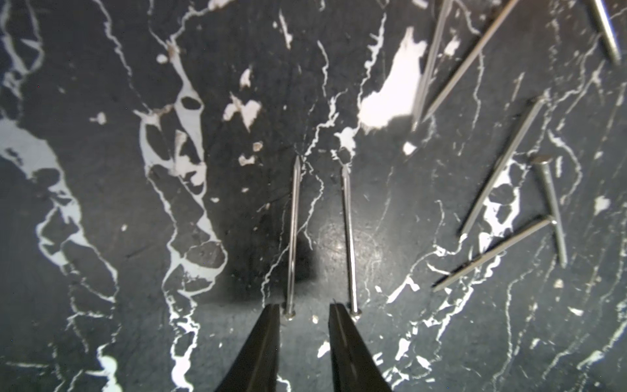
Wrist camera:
For this image, is the spot at x=358, y=311 less than 28 centimeters away from the camera? True or false?
True.
How far is the spot at x=176, y=161 from where the picture was taken? Report lengths in centimeters. Roughly is fine. Number only.
9
What's the as-the-crow-flies distance from the spot at x=422, y=316 to the spot at x=167, y=117? Report lengths in centimeters. Roughly is fine. Number only.
16
